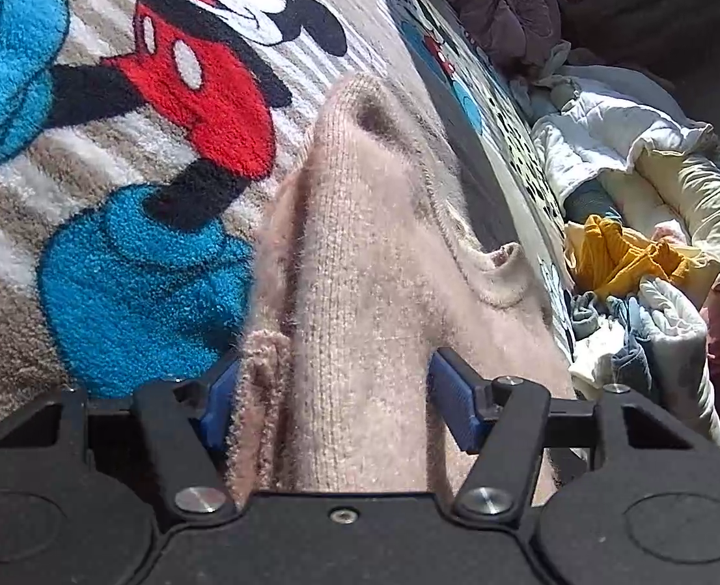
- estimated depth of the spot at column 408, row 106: 37.0 centimeters
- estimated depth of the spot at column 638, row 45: 143.6 centimeters
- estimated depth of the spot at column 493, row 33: 111.0 centimeters
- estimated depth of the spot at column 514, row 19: 110.7 centimeters
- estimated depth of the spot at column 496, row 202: 48.0 centimeters
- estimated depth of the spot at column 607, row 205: 86.8 centimeters
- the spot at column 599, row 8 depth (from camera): 136.8 centimeters
